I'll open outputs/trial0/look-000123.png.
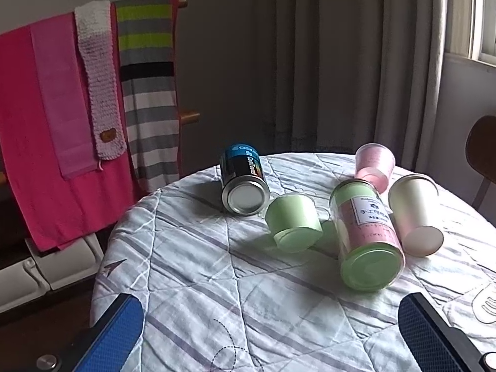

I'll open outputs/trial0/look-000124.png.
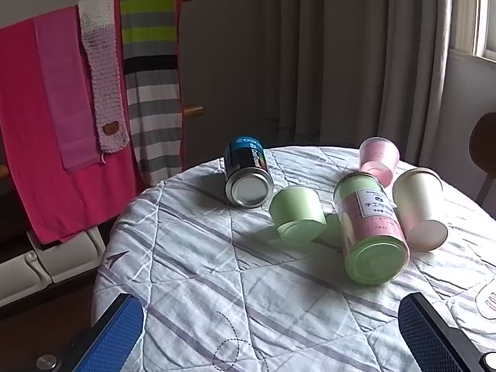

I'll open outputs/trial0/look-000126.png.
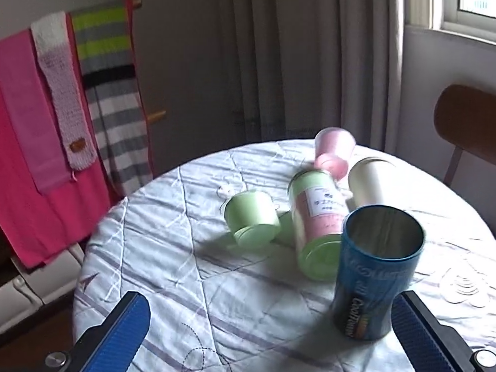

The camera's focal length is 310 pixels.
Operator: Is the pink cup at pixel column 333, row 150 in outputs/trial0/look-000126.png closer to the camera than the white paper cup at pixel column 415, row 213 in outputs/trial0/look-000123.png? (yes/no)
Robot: No.
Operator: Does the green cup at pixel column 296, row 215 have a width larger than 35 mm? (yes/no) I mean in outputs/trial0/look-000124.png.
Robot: Yes.
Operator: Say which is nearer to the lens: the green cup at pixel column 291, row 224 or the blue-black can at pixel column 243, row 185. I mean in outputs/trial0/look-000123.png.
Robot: The green cup.
